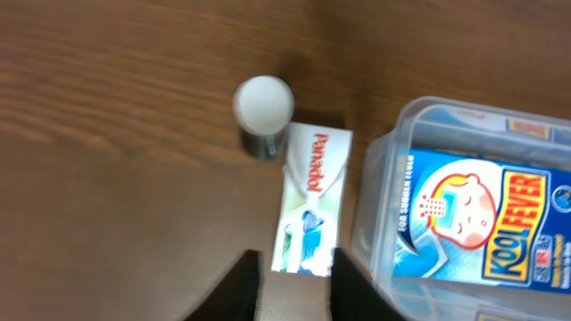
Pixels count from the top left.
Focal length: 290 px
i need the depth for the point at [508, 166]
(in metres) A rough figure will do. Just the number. 0.24
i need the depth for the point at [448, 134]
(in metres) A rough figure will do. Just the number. 0.21
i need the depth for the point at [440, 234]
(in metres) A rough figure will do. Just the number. 0.23
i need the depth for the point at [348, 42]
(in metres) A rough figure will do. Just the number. 0.28
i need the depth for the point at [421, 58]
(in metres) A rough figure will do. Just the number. 0.28
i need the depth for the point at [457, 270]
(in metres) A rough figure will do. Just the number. 0.23
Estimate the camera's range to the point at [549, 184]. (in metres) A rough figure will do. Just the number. 0.24
